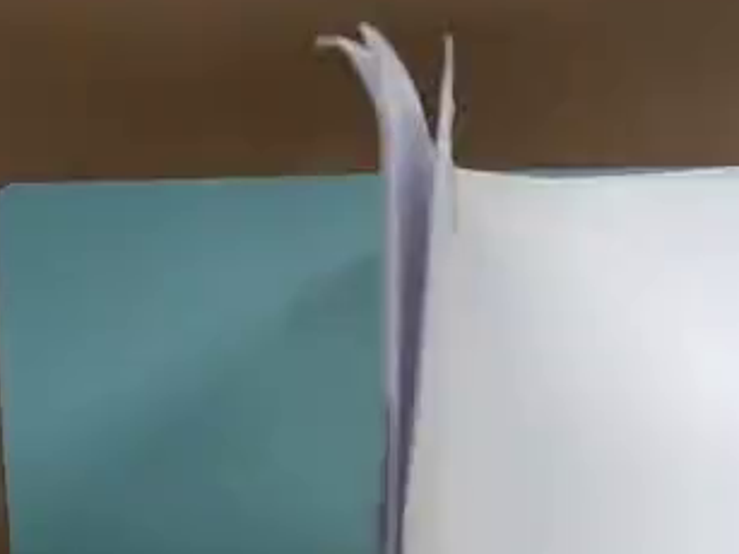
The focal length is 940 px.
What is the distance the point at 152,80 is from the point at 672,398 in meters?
0.193

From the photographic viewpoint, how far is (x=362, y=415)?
30.0 centimetres

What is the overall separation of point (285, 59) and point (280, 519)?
14.7cm

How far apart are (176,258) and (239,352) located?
36 mm

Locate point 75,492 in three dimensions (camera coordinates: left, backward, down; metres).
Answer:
(0.095, -0.312, 0.071)

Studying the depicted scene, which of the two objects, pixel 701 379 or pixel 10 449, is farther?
pixel 10 449

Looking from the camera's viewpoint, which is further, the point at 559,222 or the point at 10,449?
the point at 10,449

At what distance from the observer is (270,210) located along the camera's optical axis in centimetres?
30.5

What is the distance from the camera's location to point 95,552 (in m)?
0.311

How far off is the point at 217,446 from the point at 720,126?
190 millimetres

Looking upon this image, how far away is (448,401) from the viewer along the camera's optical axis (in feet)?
0.964

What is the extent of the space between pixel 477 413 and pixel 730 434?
81 mm

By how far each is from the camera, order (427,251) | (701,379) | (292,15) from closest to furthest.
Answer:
(427,251)
(701,379)
(292,15)

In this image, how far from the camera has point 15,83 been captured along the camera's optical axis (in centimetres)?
31.7

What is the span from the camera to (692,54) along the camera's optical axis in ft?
0.949

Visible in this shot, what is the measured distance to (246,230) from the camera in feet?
1.004

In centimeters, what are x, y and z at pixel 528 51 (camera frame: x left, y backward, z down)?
(-5.0, -29.6, -7.0)

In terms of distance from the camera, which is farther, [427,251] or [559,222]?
[559,222]

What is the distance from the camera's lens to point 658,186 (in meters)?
0.288

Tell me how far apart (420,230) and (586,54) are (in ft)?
0.596

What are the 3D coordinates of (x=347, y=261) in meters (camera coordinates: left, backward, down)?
(0.006, -0.302, -0.005)

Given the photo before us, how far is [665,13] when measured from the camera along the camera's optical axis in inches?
11.44

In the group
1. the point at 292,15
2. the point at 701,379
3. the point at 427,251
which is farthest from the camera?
the point at 292,15
